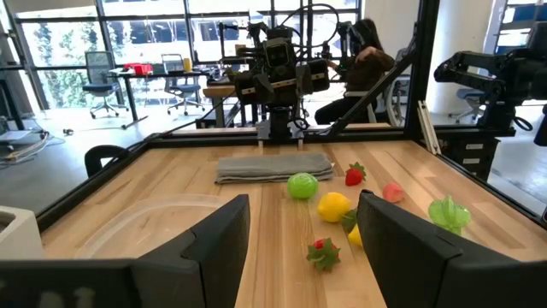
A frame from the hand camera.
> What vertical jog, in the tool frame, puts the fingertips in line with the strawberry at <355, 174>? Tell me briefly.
Go 15.0 centimeters down.
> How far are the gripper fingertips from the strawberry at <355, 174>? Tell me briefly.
The strawberry at <355, 174> is 42.7 centimeters away.
